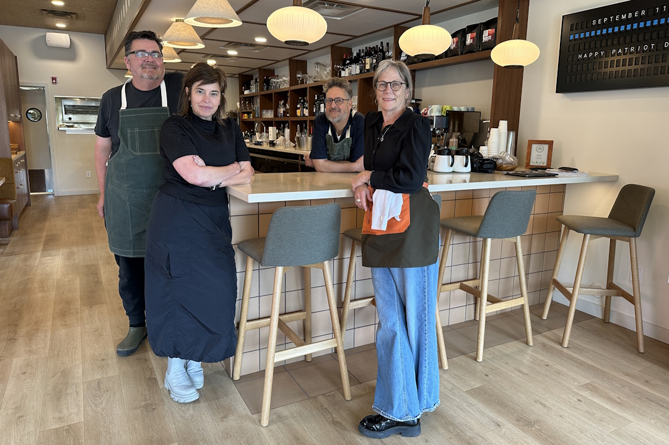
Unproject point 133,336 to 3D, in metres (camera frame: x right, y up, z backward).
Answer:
(-1.16, -0.66, -2.67)

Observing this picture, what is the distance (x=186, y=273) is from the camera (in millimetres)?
2021

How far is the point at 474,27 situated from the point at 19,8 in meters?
6.37

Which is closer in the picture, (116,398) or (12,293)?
(116,398)

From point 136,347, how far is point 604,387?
252cm

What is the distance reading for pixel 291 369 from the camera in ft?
8.23

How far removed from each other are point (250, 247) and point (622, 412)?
1884mm

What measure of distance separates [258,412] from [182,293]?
643 millimetres

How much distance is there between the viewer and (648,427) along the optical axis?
2045mm

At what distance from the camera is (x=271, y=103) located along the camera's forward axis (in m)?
8.40

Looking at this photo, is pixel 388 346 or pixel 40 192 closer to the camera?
pixel 388 346

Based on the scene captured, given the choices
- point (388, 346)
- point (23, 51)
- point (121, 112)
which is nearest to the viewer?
point (388, 346)

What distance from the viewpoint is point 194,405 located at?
214 cm

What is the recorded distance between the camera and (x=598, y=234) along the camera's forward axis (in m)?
2.75

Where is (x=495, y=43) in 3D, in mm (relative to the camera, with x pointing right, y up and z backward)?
(1235, 1380, -3564)

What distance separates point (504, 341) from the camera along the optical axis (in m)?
2.88

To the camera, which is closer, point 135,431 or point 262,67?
point 135,431

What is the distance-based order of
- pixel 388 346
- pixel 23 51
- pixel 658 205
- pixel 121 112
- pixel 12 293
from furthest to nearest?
pixel 23 51 → pixel 12 293 → pixel 658 205 → pixel 121 112 → pixel 388 346

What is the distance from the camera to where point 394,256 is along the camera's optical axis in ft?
6.10

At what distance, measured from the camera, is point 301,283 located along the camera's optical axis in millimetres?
2566

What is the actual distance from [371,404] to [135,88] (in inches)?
76.3

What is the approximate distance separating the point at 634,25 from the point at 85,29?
816 cm

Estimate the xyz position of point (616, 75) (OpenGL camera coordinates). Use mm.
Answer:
(1808, 941, -2973)
